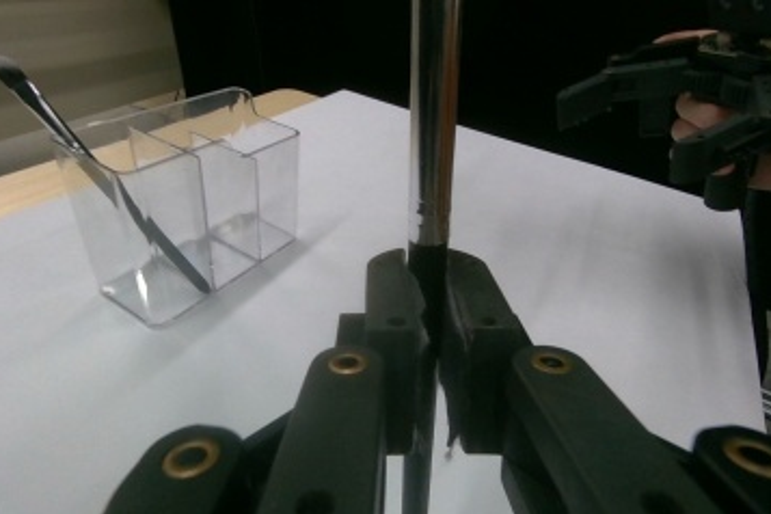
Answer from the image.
Is the organizer small enough across to fit a 0.2m opening? Yes or no?
=> yes
